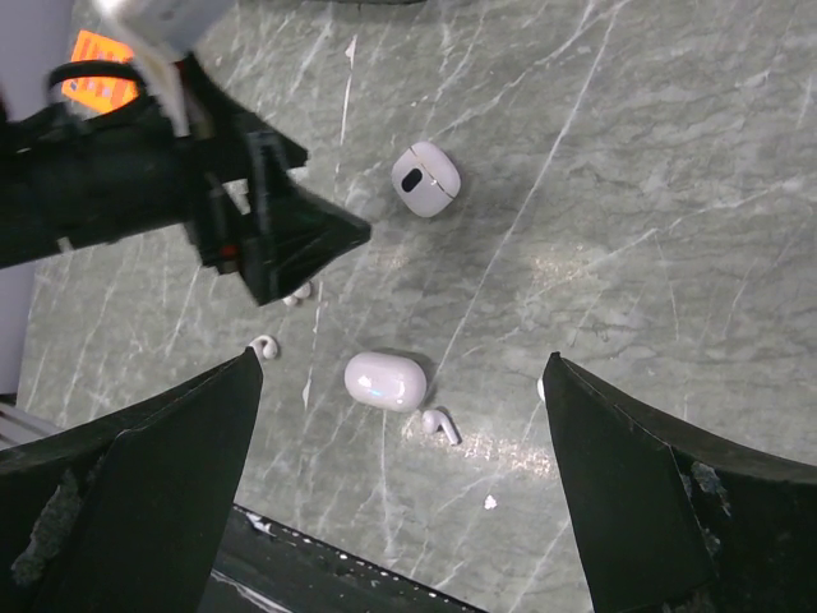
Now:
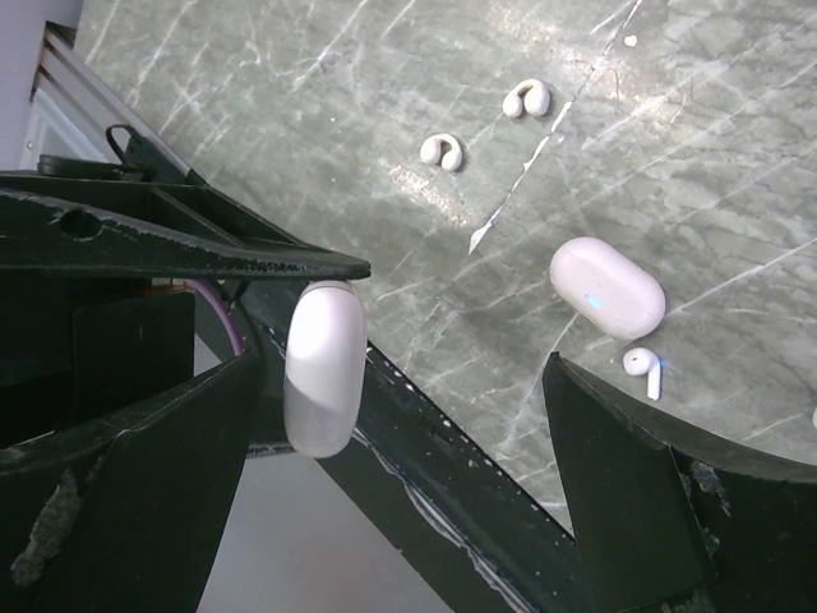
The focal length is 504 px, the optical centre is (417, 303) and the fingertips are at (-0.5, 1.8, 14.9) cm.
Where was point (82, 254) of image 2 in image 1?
out of view
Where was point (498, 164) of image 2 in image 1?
[299, 338]
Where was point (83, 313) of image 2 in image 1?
out of view
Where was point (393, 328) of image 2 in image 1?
[280, 496]
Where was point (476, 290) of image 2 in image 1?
[320, 432]
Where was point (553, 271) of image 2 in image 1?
[347, 386]
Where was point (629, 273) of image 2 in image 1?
[390, 361]
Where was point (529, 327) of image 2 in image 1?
[362, 439]
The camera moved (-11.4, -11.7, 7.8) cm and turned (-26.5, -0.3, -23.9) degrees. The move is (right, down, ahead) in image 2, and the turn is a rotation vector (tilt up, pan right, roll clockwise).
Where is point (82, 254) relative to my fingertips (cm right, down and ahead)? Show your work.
In image 1: out of view, so can't triangulate
Estimated depth ≈ 13.3 cm
Right of the camera ≈ -9.0 cm
Down from the camera ≈ -1.3 cm
Offset = (right, down, depth) − fingertips = (-9.0, -1.3, 13.3) − (-0.5, 1.8, 14.9) = (-8.5, -3.1, -1.6) cm
If I closed now, would that point be between the fingertips? no
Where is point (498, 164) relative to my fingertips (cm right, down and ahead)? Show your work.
In image 1: (299, 338)
Lens distortion: small
Corrected for the turn = (299, 338) rotated by (26.5, 0.3, 23.9) degrees = (337, 43)
Shift in x = 337 − 498 = -161 px
Pixels from centre = 337 − 417 = -80 px
Depth = (focal length × move right − pixels from centre × move ahead) / shift = (504 × (-11.4) − (-80) × 7.8) / (-161) = (-5745.6 − (-624)) / (-161) = -5121.6 / (-161) = 31.8 cm
Right of the camera = (x − centre x) × depth / focal length = (498 − 417) × 31.8 / 504 = 5.1 cm
Down from the camera = (y − centre y) × depth / focal length = (164 − 303) × 31.8 / 504 = -8.8 cm
Offset = (right, down, depth) − fingertips = (5.1, -8.8, 31.8) − (-0.5, 1.8, 14.9) = (5.6, -10.6, 16.9) cm
If I closed now, would that point be between the fingertips? no
